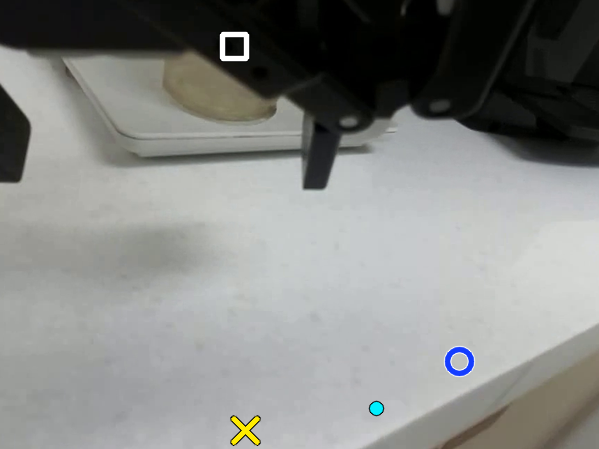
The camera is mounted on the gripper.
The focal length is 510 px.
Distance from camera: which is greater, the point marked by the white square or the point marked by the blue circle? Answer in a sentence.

In this photo, of the point marked by the white square and the point marked by the blue circle, the more distant one is the point marked by the blue circle.

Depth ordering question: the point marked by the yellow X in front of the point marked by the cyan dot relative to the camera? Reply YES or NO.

YES

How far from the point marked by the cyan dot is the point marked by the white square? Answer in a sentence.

The direct distance between the point marked by the white square and the point marked by the cyan dot works out to 13.0 cm.

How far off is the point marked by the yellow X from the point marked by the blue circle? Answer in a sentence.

The point marked by the blue circle and the point marked by the yellow X are 9.5 cm apart.

